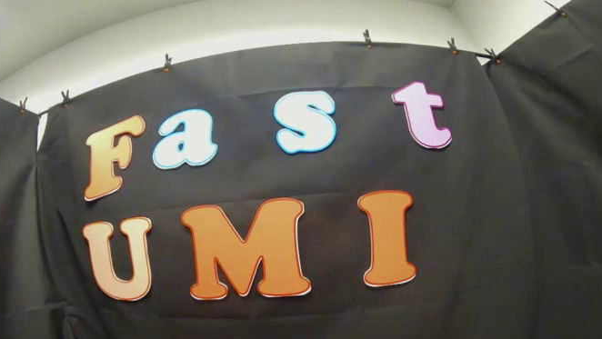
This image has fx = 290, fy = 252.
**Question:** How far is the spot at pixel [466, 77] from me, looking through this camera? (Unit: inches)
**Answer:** It's about 40.3 inches away.

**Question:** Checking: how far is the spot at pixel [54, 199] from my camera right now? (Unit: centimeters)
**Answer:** Approximately 84.1 centimeters.

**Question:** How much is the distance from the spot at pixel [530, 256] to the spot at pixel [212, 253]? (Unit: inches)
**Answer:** Just about 41.9 inches.

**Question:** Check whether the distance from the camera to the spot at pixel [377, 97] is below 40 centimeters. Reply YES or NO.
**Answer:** NO

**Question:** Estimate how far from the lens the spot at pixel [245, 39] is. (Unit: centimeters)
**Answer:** Somewhere near 140.0 centimeters.

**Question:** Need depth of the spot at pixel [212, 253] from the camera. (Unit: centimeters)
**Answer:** Somewhere near 78.3 centimeters.

